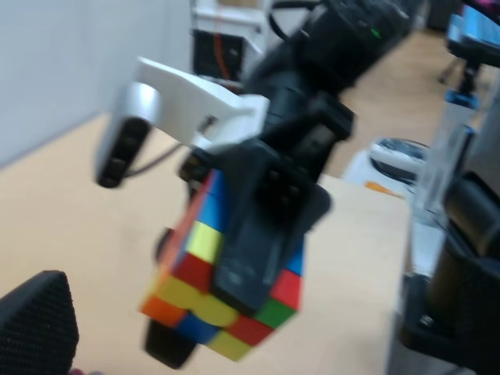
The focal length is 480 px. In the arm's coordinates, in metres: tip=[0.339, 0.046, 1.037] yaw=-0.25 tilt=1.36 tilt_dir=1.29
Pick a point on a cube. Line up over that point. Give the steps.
Cube: at (191, 246)
Where the gripper would land: below the image
Offset right in the image ≈ -0.022 m
Offset up in the image ≈ 0.053 m
Image right, in the arm's axes = (cos(yaw), sin(yaw)) = (cos(-0.25), sin(-0.25)) = (0.969, -0.247)
Image up, in the arm's axes = (-sin(yaw), cos(yaw)) = (0.247, 0.969)
Move = offset right · image right + offset up · image up = -0.022 · (0.969, -0.247) + 0.053 · (0.247, 0.969) = (-0.008, 0.057) m
New position = tip + move = (0.339, 0.046) + (-0.008, 0.057) = (0.331, 0.103) m
Length of the move = √((-0.008)² + 0.057²) = 0.058 m
Already lined up (within 0.02 m)? 0.058 ≥ 0.02, so no
